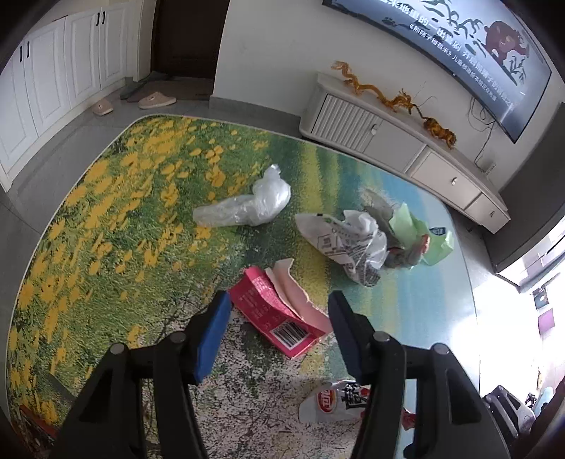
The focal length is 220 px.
- How far back from the green paper seen at [413, 230] is the spot at [346, 192] along the optical axis, in millimeters? Tell me briefly.
- 54 mm.
- Which is the far one, the spot at [153, 242] or the spot at [337, 380]? Tell me briefly.
- The spot at [153, 242] sits farther back.
- nearer the camera? the spot at [159, 242] or the pink carton seen at [279, 314]
Tell me briefly.
- Pretty sure it's the pink carton seen at [279, 314].
- What is the Euclidean distance between the spot at [346, 192] and the spot at [265, 54], in millimeters? Tell me briefly.
- roughly 1135 mm
- Distance from camera to the spot at [265, 54]: does it exceed 2000 mm?
- No
- Check whether the distance from the camera to the spot at [164, 90] is below 580 mm.
- No
